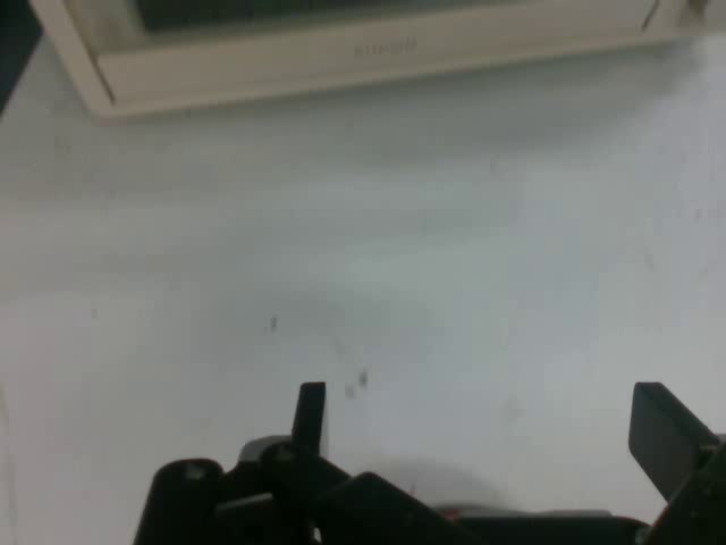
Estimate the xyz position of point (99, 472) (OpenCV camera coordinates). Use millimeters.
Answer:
(-156, 119, 409)

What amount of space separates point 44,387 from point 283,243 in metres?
0.17

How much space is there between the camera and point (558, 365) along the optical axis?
1.416ft

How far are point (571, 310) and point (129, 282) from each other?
29.1cm

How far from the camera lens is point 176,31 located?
424 mm

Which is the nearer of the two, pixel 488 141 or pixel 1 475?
pixel 1 475

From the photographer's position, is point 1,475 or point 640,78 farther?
point 640,78

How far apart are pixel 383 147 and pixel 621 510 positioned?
11.18 inches

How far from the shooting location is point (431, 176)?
0.49m

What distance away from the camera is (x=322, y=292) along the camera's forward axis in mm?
454

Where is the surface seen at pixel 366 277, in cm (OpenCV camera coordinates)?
(0.2, 0.4, 45.8)

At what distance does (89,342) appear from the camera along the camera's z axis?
44.2 centimetres

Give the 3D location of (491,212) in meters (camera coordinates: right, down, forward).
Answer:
(0.089, -0.041, 0.477)

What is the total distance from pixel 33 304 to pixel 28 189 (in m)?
0.09

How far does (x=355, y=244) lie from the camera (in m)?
0.47

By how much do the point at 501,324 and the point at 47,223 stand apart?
1.042ft

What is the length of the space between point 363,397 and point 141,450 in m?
0.14

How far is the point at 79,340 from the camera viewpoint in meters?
0.44

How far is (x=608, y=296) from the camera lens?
450 mm

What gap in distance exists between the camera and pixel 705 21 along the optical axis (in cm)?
47.9
